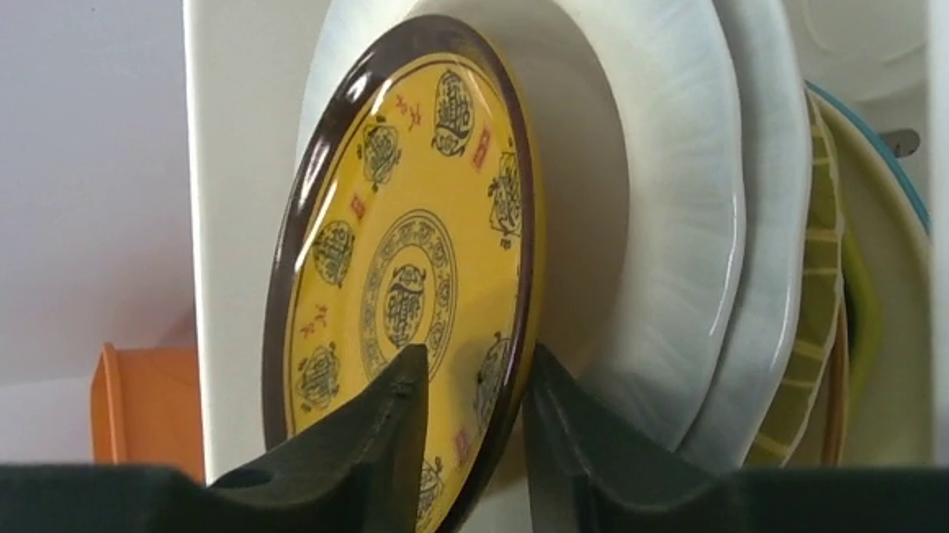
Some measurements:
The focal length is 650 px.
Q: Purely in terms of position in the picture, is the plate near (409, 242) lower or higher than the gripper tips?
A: higher
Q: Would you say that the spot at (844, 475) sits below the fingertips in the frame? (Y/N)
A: Y
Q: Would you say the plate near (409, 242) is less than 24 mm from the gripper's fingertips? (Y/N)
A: N
